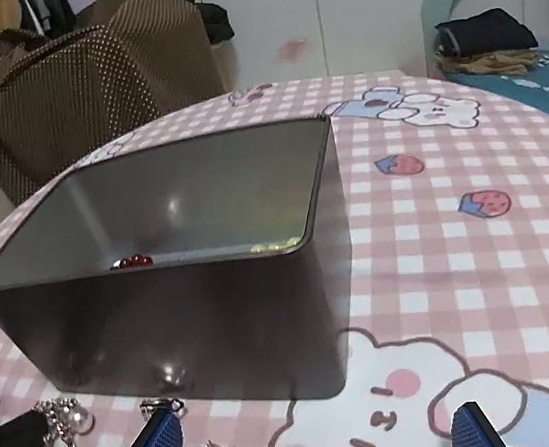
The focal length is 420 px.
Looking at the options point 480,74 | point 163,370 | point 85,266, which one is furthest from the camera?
point 480,74

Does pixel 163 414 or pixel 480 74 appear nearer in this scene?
pixel 163 414

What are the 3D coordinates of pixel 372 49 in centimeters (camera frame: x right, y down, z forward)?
(35.2, -67.6, 149.2)

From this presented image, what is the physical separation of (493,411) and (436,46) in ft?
4.966

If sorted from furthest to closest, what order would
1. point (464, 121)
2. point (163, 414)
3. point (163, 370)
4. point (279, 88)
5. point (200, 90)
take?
point (200, 90)
point (279, 88)
point (464, 121)
point (163, 370)
point (163, 414)

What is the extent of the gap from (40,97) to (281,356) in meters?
0.937

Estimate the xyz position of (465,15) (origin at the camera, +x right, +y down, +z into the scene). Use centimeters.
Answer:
(68.4, -82.7, 136.0)

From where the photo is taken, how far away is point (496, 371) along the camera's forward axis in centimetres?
13.2

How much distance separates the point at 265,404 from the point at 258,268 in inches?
2.61

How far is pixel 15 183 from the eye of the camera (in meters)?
0.957

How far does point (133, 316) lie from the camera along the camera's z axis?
130 mm

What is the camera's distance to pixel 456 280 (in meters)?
0.174

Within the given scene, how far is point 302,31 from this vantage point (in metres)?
1.465

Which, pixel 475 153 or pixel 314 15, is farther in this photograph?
pixel 314 15

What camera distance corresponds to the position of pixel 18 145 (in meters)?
0.892

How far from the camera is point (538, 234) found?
0.185 metres

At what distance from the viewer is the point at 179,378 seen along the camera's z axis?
14.9cm

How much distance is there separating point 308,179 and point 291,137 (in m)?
0.023

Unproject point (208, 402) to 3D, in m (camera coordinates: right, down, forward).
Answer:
(-0.027, 0.069, 0.154)

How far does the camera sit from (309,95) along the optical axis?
420mm

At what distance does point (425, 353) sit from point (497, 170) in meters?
0.151

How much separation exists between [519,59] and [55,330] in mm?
1497

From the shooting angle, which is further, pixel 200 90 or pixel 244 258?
pixel 200 90
